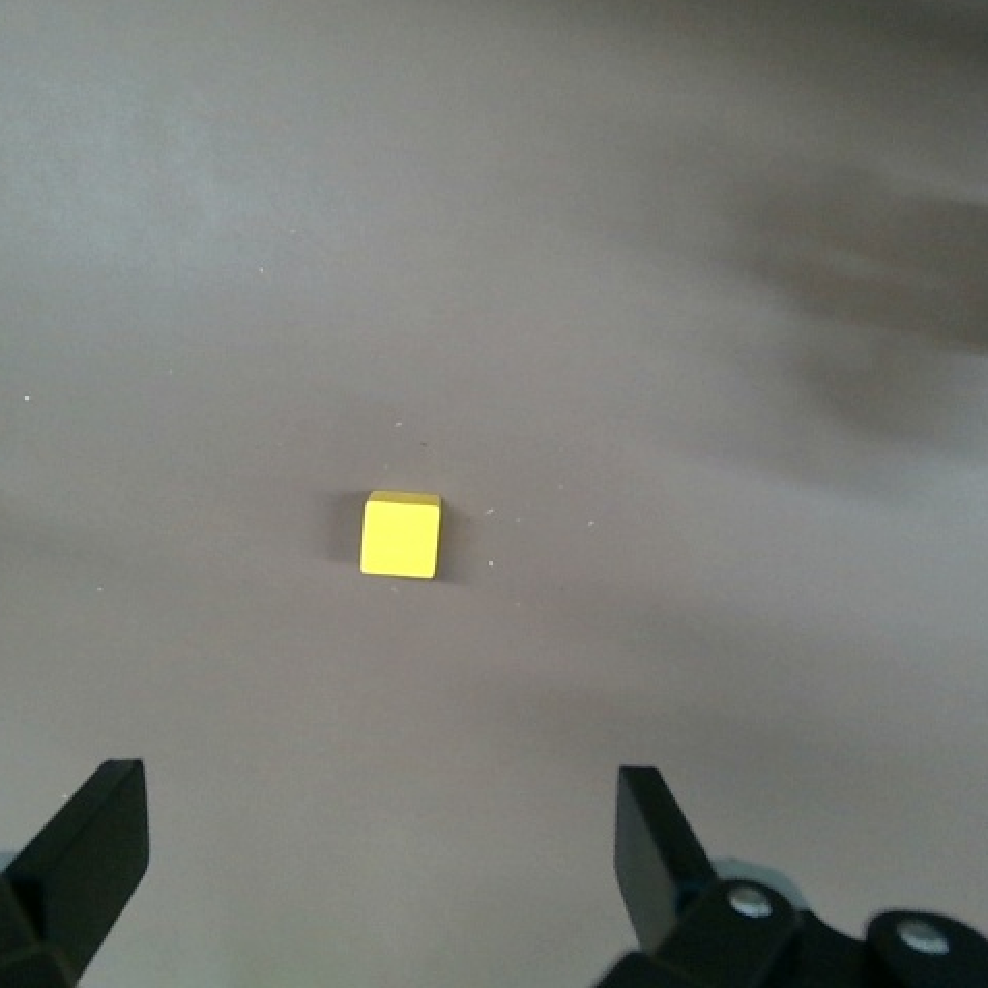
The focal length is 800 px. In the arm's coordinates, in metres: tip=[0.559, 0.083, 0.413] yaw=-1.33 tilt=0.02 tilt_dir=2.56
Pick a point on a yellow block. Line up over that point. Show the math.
Yellow block: at (402, 522)
Spot straight below the gripper: (429, 511)
Offset right in the image ≈ -0.018 m
Offset up in the image ≈ -0.007 m
Image right, in the arm's axes = (cos(yaw), sin(yaw)) = (cos(-1.33), sin(-1.33)) = (0.238, -0.971)
Image up, in the arm's axes = (-sin(yaw), cos(yaw)) = (0.971, 0.238)
Move = offset right × image right + offset up × image up = -0.018 × (0.238, -0.971) + (-0.007) × (0.971, 0.238) = (-0.011, 0.016) m
New position = tip + move = (0.559, 0.083) + (-0.011, 0.016) = (0.548, 0.099) m
Distance to move = √((-0.011)² + 0.016²) = 0.019 m
Lined up to begin with (within 0.02 m)? 0.019 < 0.02, so yes
